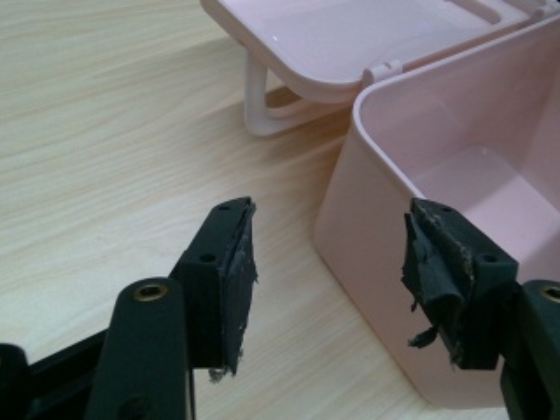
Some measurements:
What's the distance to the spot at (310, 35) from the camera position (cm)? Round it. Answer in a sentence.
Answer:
The distance between the lens and the spot at (310, 35) is 24 centimeters.
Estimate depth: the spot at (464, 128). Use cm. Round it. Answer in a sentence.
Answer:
Looking through the camera, the spot at (464, 128) is about 30 centimeters away.
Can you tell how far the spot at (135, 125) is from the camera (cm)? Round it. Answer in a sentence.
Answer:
The camera is separated from the spot at (135, 125) by 31 centimeters.
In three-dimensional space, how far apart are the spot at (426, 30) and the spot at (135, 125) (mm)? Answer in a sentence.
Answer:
Between the spot at (426, 30) and the spot at (135, 125), the distance is 232 millimeters.
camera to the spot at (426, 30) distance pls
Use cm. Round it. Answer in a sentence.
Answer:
The spot at (426, 30) lies at roughly 26 centimeters from the camera.
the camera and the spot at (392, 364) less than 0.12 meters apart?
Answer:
No.
